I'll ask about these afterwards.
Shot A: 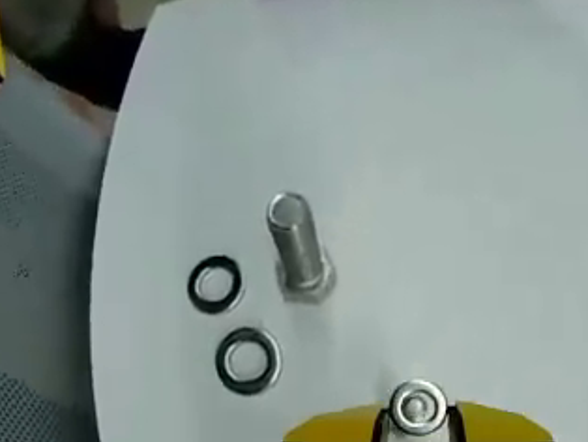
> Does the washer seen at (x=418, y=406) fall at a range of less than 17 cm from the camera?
yes
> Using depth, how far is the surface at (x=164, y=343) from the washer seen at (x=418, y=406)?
about 14.9 cm
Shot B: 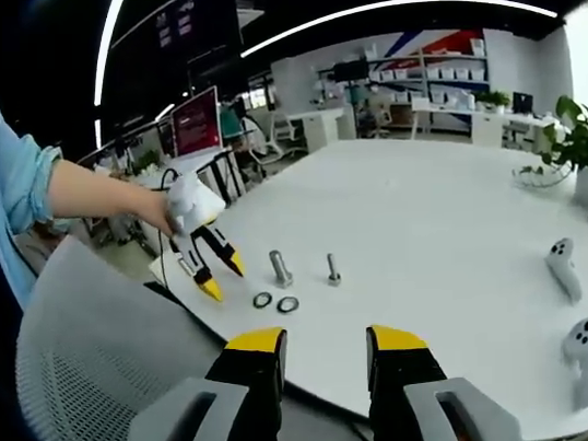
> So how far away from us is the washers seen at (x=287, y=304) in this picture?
about 35.1 cm
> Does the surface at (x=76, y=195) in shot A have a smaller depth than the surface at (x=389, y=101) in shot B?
yes
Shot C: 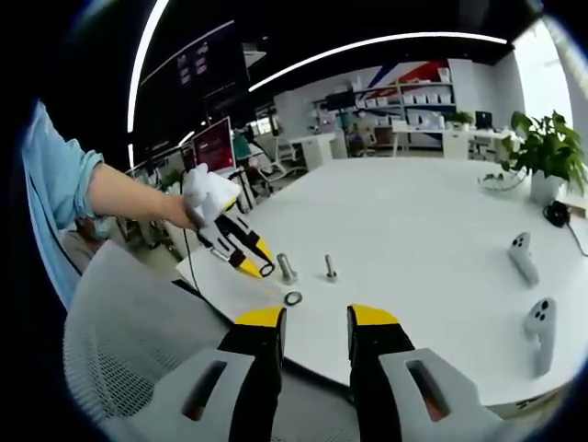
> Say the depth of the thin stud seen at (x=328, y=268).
about 35.4 cm
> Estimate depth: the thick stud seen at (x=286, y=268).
about 37.4 cm
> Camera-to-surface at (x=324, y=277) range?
about 38.1 cm
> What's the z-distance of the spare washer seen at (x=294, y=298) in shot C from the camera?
about 34.8 cm
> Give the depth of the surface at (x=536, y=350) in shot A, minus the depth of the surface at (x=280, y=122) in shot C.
-594.8 cm
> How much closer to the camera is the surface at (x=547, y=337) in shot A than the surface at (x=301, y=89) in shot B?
570.6 cm
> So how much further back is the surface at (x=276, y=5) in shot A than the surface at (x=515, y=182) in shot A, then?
about 18.2 cm
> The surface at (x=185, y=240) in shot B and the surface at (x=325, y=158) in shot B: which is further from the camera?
the surface at (x=325, y=158) in shot B
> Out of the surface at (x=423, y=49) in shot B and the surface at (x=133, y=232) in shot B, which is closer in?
the surface at (x=133, y=232) in shot B
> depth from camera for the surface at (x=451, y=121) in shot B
about 428.6 cm
